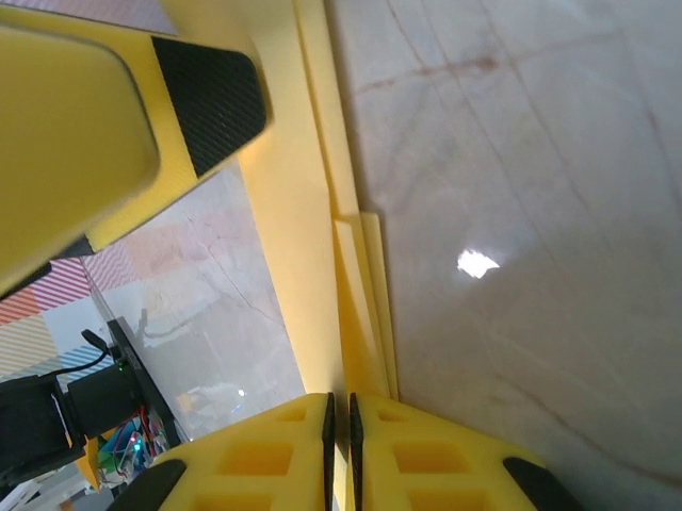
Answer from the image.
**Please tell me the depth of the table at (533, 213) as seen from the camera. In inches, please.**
2.0 inches.

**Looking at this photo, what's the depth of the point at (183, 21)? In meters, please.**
0.108 meters.

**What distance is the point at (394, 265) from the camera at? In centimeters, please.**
7.5 centimeters.

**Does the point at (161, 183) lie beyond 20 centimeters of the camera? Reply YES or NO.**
NO.

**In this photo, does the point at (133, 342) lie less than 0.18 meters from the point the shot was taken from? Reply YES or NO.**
NO.

